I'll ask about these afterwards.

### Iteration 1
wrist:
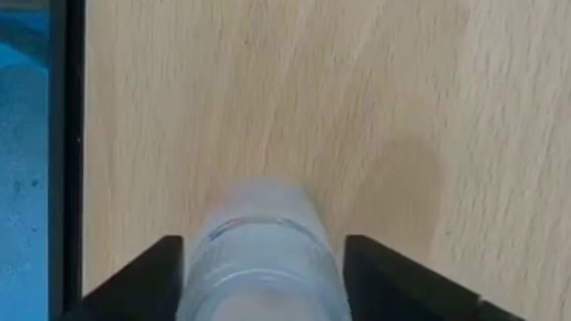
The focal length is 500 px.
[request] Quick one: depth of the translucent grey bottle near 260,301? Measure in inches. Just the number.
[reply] 3.4
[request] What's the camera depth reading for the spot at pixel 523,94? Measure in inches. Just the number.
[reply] 5.5
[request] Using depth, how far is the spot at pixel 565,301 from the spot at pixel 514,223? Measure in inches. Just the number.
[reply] 1.1

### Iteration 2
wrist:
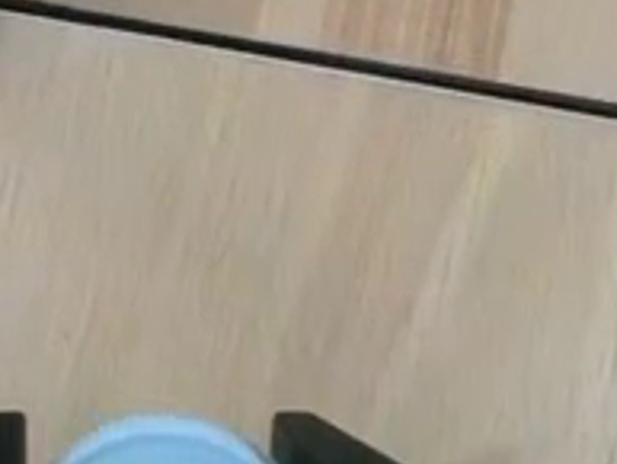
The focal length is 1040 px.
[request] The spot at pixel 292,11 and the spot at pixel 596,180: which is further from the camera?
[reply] spot at pixel 292,11
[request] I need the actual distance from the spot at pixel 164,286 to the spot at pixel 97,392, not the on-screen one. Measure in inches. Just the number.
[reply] 0.7
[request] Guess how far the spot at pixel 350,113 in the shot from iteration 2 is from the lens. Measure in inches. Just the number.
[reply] 6.4
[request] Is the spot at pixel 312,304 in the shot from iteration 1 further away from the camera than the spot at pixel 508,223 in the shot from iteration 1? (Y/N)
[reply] N
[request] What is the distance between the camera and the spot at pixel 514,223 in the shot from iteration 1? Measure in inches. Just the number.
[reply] 5.8
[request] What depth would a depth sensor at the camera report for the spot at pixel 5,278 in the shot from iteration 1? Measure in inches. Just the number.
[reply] 42.1
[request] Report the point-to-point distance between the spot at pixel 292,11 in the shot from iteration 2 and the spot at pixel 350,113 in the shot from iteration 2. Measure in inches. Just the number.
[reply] 2.2
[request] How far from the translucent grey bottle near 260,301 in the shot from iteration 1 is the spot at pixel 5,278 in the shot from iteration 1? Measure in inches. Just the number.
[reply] 47.0
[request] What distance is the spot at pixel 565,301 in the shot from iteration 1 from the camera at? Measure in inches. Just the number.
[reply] 6.0
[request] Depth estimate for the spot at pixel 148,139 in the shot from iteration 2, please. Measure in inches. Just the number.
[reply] 6.2
